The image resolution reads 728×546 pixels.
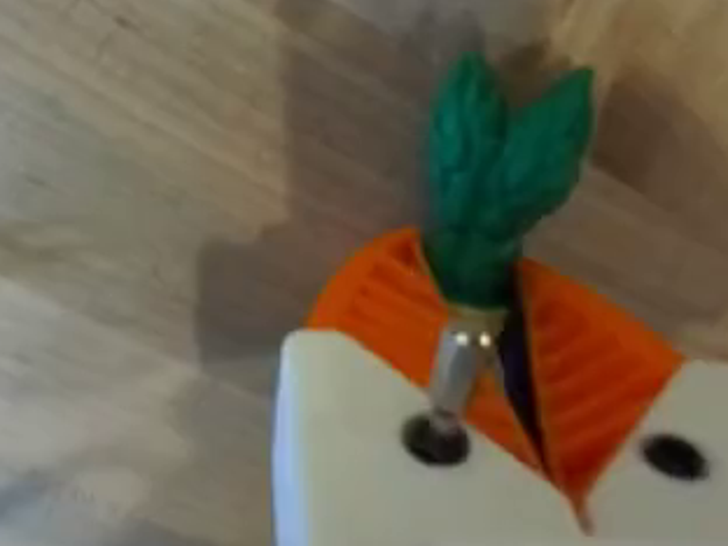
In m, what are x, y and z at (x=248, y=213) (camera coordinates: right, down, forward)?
(-0.027, -0.014, 0.195)

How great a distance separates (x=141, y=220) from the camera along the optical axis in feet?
0.620

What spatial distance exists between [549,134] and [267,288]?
0.073 m

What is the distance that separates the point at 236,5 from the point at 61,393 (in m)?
0.101

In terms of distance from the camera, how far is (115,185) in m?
0.184

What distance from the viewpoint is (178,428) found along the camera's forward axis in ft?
0.697

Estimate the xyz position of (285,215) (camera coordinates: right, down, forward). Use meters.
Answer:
(-0.018, -0.013, 0.197)

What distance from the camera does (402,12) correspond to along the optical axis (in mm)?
185

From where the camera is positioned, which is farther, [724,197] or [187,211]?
[724,197]

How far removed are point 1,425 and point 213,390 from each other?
0.173 ft

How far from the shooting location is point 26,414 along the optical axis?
0.201 metres

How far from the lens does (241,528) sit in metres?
0.229

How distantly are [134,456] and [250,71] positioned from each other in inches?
4.00

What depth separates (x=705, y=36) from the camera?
0.204 m

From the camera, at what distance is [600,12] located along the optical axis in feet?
0.642

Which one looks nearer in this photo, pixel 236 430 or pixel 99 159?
pixel 99 159

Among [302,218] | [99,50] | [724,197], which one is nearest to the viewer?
[99,50]
